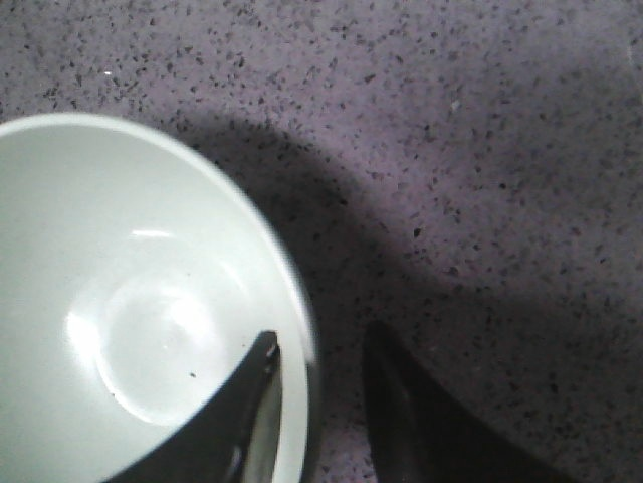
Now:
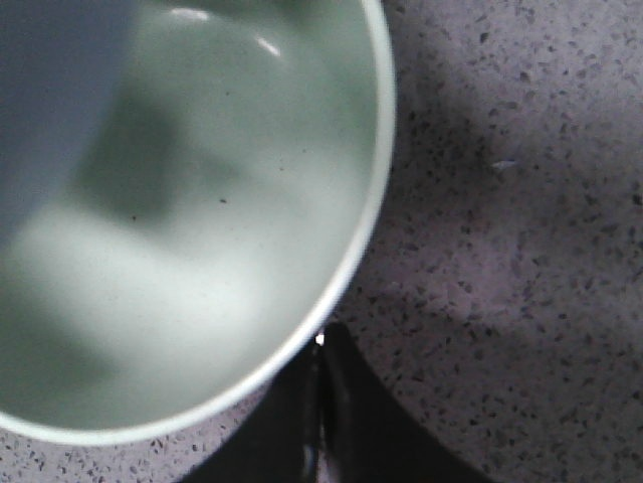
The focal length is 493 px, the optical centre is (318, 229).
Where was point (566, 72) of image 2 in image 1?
[489, 271]
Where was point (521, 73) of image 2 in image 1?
[450, 270]
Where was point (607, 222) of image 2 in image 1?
[527, 411]
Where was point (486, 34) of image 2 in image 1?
[418, 232]
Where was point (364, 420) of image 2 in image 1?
on the gripper
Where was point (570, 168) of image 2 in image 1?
[494, 359]
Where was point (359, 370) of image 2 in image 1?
on the gripper
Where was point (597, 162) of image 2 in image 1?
[518, 355]
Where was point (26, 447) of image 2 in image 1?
out of view
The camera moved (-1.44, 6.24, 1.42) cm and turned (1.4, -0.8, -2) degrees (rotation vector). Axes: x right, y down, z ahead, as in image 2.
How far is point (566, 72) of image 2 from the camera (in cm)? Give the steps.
Match in image 1: (489, 271)
Lens distortion: small
Without the rotation = (489, 271) rotated by (-1.4, 0.8, 2) degrees = (495, 290)
Shift in y = 290 − 72 = 218 px
Pixels from centre = 290 − 229 = 61 px
Depth = (focal length × move down − pixels from centre × move ahead) / shift = (493 × 6.24 − 61 × 1.42) / 218 = (3076.32 − 86.62) / 218 = 2989.7 / 218 = 13.7 cm
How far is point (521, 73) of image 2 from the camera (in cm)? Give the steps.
Match in image 1: (450, 270)
Lens distortion: small
Without the rotation = (450, 270) rotated by (-1.4, 0.8, 2) degrees = (456, 287)
Shift in y = 287 − 73 = 214 px
Pixels from centre = 287 − 229 = 58 px
Depth = (focal length × move down − pixels from centre × move ahead) / shift = (493 × 6.24 − 58 × 1.42) / 214 = (3076.32 − 82.36) / 214 = 2993.96 / 214 = 14.0 cm
